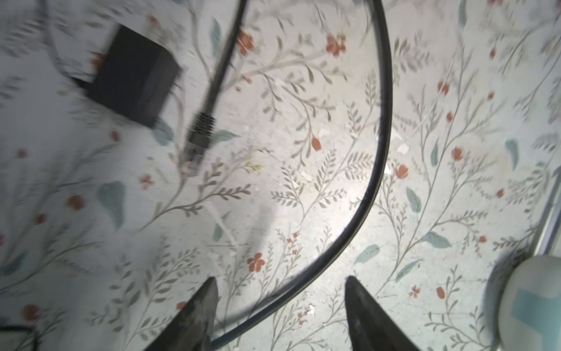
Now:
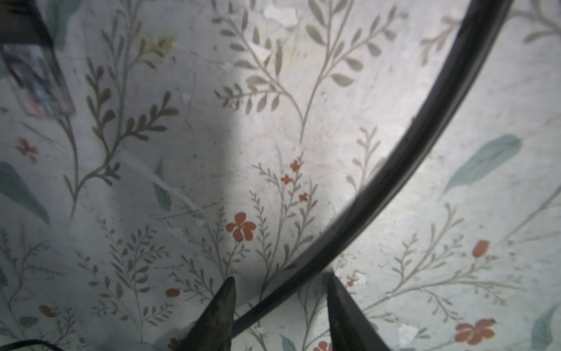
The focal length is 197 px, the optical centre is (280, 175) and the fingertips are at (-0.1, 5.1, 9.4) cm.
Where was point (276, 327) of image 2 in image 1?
[249, 348]
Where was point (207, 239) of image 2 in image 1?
[231, 265]
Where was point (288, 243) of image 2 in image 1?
[279, 278]
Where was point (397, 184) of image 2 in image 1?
[335, 255]
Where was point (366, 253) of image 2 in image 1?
[317, 292]
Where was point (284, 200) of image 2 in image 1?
[285, 251]
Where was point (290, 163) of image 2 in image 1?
[293, 232]
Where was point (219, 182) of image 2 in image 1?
[255, 232]
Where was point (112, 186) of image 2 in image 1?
[188, 217]
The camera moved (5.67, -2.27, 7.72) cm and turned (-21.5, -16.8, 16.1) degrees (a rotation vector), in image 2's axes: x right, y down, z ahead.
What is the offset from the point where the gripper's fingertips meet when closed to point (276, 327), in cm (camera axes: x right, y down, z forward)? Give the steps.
Match in image 1: (249, 348)
Lens distortion: small
With the camera's turn undone = (249, 348) rotated by (21.5, 16.8, -16.1) degrees = (339, 243)
Shift in y = 243 − 327 = -84 px
Pixels from centre = 243 − 175 = 68 px
Depth = (focal length × move down − pixels from centre × move ahead) ÷ shift = (197 × (-2.27) − 68 × 7.72) ÷ (-84) = (-447.19 − 524.96) ÷ (-84) = -972.15 ÷ (-84) = 11.6 cm
Right of the camera ≈ -0.3 cm
Down from the camera ≈ 8.4 cm
From the fingertips = (right, down, depth) − fingertips = (-0.3, 8.4, 11.6) − (-0.1, 5.1, 9.4) = (-0.2, 3.3, 2.2) cm
Would closing now pinch that exact spot? no
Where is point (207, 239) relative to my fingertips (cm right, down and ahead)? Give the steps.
Match in image 1: (231, 265)
Lens distortion: small
With the camera's turn undone = (231, 265) rotated by (21.5, 16.8, -16.1) degrees = (306, 186)
Shift in x = 306 − 207 = 99 px
Pixels from centre = 306 − 280 = 26 px
Depth = (focal length × move right − pixels from centre × move ahead) ÷ shift = (197 × 5.67 − 26 × 7.72) ÷ 99 = (1116.99 − 200.72) ÷ 99 = 916.27 ÷ 99 = 9.3 cm
Right of the camera ≈ -3.5 cm
Down from the camera ≈ 2.8 cm
From the fingertips = (right, down, depth) − fingertips = (-3.5, 2.8, 9.3) − (-0.1, 5.1, 9.4) = (-3.4, -2.3, -0.1) cm
Would closing now pinch that exact spot? no
